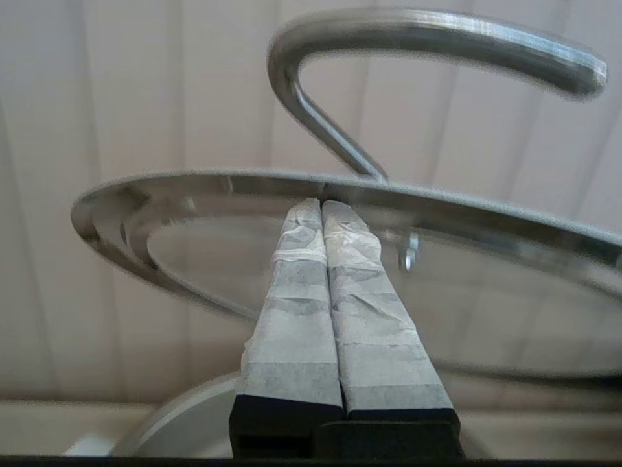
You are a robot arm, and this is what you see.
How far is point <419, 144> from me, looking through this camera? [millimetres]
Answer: 378 millimetres
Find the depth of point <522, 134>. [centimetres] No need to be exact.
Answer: 38 centimetres
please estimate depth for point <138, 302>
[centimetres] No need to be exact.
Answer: 42 centimetres
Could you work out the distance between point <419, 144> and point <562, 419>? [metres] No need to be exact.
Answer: 0.38 metres
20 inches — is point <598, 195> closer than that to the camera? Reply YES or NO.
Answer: YES
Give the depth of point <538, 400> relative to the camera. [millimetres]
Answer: 524 millimetres
